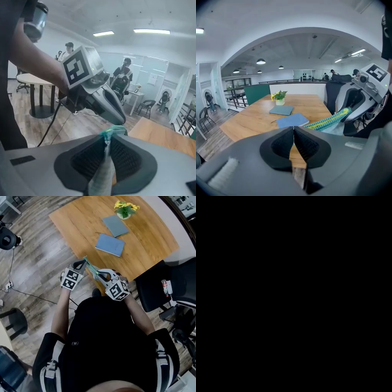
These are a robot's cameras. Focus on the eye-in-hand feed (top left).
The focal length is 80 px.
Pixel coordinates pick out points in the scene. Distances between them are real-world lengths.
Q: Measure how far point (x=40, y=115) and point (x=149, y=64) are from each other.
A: About 3.79 m.
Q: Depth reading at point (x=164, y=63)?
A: About 2.29 m.
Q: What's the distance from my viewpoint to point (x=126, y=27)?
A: About 2.52 m.
